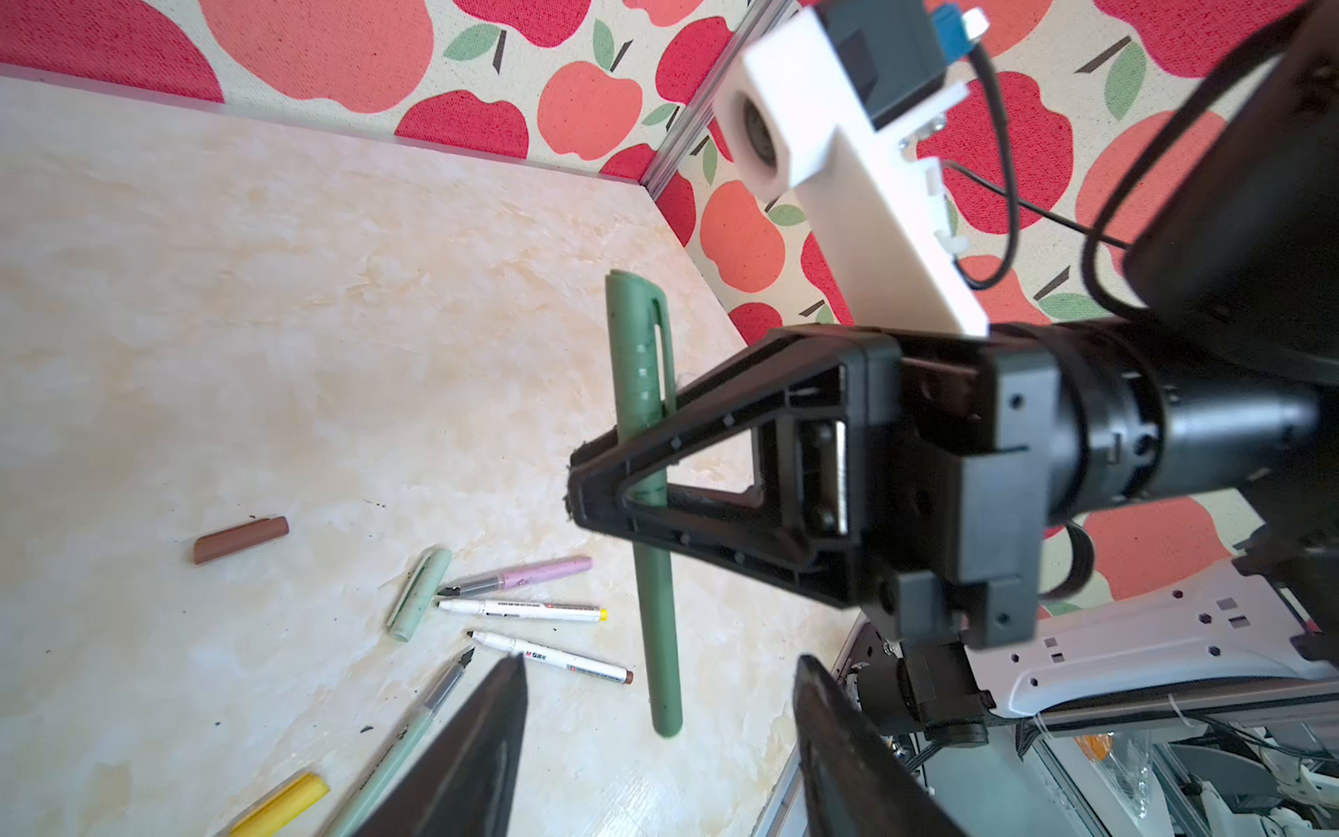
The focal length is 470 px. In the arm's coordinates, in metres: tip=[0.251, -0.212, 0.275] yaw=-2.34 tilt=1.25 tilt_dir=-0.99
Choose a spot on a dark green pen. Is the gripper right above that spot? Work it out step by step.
Dark green pen: pixel (656, 637)
Going straight down, the gripper lands at: (386, 786)
Gap right in the image ~ 0.028 m
Gap up in the image ~ 0.023 m
Image right, in the arm's axes = (cos(yaw), sin(yaw)) = (cos(-2.34), sin(-2.34)) = (-0.696, -0.718)
Image up, in the arm's axes = (-sin(yaw), cos(yaw)) = (0.718, -0.696)
Move = gap right * image right + gap up * image up = 0.028 * (-0.696, -0.718) + 0.023 * (0.718, -0.696) = (-0.003, -0.036) m
New position = tip + move = (0.251, -0.212) + (-0.003, -0.036) = (0.248, -0.248) m
Length of the move = sqrt((-0.003)**2 + (-0.036)**2) = 0.036 m
Lined up (within 0.02 m)? 0.036 >= 0.02, so no
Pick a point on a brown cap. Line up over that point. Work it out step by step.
Brown cap: pixel (241, 540)
Going straight down, the gripper lands at: (386, 786)
Gap right in the image ~ -0.115 m
Gap up in the image ~ 0.100 m
Image right, in the arm's axes = (cos(yaw), sin(yaw)) = (cos(-2.34), sin(-2.34)) = (-0.696, -0.718)
Image up, in the arm's axes = (-sin(yaw), cos(yaw)) = (0.718, -0.696)
Move = gap right * image right + gap up * image up = -0.115 * (-0.696, -0.718) + 0.100 * (0.718, -0.696) = (0.152, 0.013) m
New position = tip + move = (0.251, -0.212) + (0.152, 0.013) = (0.403, -0.199) m
Length of the move = sqrt(0.152**2 + 0.013**2) = 0.153 m
Already lined up (within 0.02 m)? 0.153 >= 0.02, so no
